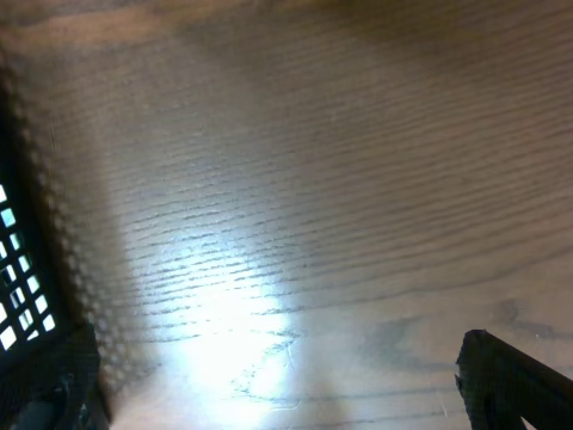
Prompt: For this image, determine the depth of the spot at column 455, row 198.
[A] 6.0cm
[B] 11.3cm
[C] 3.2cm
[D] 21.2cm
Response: D

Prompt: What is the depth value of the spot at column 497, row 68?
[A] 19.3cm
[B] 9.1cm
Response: A

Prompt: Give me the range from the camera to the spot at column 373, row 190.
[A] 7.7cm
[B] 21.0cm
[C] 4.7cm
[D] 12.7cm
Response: B

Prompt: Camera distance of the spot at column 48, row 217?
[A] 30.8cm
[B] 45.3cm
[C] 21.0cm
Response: C

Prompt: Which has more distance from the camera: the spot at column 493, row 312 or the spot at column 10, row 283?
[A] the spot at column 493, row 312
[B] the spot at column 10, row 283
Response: A

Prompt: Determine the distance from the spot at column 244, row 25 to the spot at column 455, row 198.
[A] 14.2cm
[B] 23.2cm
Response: A

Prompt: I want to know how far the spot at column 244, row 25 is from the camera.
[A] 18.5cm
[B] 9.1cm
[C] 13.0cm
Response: A

